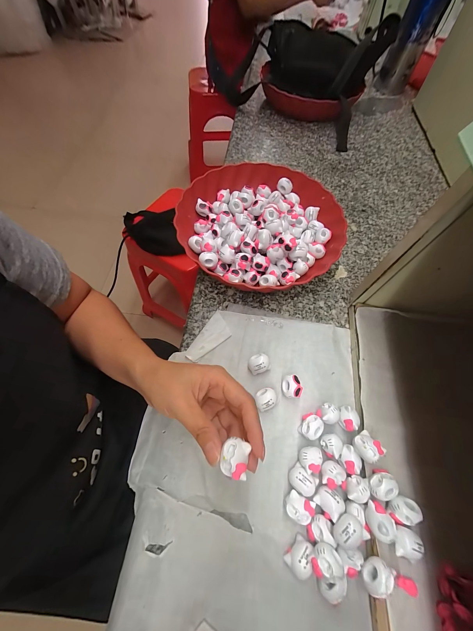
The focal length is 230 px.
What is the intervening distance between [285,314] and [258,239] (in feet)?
0.354

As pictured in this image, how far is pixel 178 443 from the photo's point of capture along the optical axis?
0.247m

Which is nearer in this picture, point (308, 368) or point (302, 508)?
point (302, 508)

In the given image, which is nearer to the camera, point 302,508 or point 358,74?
point 302,508

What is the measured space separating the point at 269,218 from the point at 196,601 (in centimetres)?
41.6

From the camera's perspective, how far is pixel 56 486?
0.682ft

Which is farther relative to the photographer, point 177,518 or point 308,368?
point 308,368

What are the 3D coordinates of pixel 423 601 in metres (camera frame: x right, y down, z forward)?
(0.155, 0.237, 0.193)

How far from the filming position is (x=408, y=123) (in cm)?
56.6

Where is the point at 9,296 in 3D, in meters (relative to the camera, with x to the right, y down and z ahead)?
(-0.182, -0.016, 0.187)

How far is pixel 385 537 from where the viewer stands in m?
0.192

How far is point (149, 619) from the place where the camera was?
0.193m

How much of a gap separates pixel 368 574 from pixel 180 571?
158 millimetres

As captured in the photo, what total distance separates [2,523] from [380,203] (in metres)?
0.626

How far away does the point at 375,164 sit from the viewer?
48.9 cm

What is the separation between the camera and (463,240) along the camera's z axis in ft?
0.659

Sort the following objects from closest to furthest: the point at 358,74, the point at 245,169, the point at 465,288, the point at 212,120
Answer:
1. the point at 465,288
2. the point at 245,169
3. the point at 358,74
4. the point at 212,120

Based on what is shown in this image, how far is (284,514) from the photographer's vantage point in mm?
224

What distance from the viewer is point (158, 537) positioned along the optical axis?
212 mm

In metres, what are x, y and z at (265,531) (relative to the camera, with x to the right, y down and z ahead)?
(0.027, 0.201, 0.216)

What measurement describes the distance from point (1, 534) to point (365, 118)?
90.7cm

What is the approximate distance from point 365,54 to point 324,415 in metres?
0.721

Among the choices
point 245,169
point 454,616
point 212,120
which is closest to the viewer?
point 454,616
